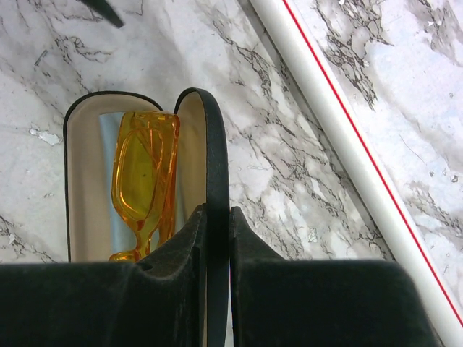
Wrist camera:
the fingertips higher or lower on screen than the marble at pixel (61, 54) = Lower
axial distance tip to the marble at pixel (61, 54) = 10.2cm
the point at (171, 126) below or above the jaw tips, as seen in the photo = Above
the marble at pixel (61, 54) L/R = Left
